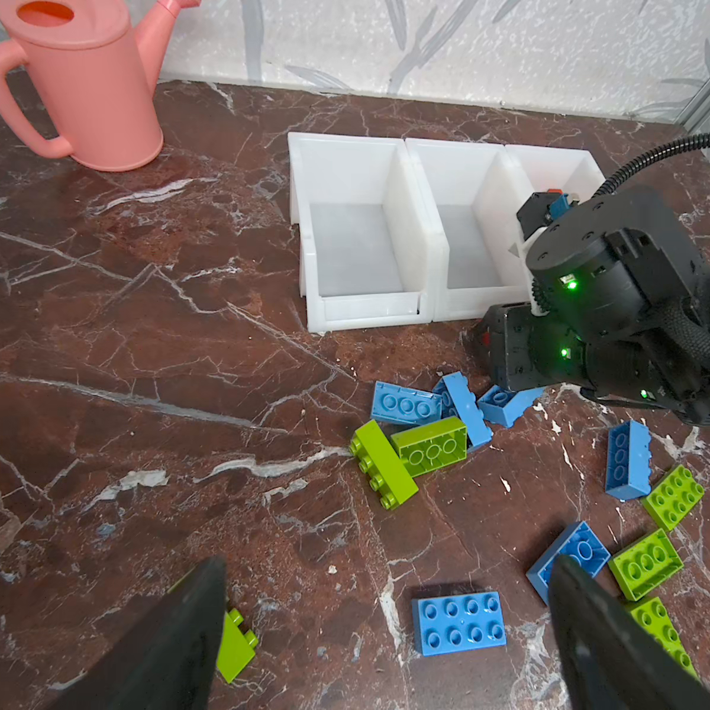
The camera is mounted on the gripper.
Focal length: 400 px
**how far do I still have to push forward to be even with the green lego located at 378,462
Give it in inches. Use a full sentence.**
Depth-wise, along the approach, the green lego located at 378,462 lies in front of the fingers by 7.2 in.

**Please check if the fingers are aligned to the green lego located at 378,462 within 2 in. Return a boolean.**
false

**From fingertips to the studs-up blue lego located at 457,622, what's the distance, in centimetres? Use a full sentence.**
The distance separating the studs-up blue lego located at 457,622 from the fingertips is 23.9 cm.

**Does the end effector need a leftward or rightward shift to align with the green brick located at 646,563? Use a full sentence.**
With respect to the fingers, the green brick located at 646,563 is located on the right.

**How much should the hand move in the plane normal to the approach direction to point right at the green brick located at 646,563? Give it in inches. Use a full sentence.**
To line the gripper up with the green brick located at 646,563 in its own frame, it should move 9.1 in to the right and 8.8 in down.

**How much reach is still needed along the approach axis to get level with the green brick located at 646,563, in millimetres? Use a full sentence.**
Depth-wise, along the approach, the green brick located at 646,563 lies in front of the fingers by 170 mm.

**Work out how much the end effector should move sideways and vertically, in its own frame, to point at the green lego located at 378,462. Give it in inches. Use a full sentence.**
To center the green lego located at 378,462 on the tool axis, the gripper moves 0.1 in to the left and 4.9 in down.

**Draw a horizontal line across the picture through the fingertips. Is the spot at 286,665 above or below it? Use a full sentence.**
In the picture, the spot at 286,665 is below the fingertips.

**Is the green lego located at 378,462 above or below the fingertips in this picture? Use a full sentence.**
In the picture, the green lego located at 378,462 is above the fingertips.

